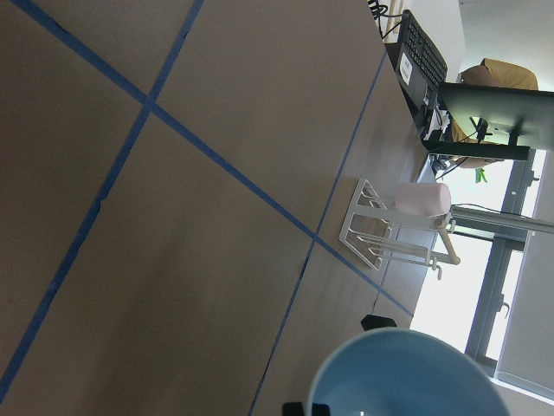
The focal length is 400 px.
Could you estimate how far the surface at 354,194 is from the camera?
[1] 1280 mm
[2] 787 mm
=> [2] 787 mm
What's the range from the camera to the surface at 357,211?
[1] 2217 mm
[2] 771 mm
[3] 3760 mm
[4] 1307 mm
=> [2] 771 mm
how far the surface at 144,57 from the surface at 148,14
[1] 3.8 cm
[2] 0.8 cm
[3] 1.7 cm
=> [1] 3.8 cm
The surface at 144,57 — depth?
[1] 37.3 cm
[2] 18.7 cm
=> [1] 37.3 cm
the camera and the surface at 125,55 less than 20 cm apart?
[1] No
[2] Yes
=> [1] No
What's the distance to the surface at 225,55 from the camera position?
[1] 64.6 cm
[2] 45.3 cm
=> [2] 45.3 cm
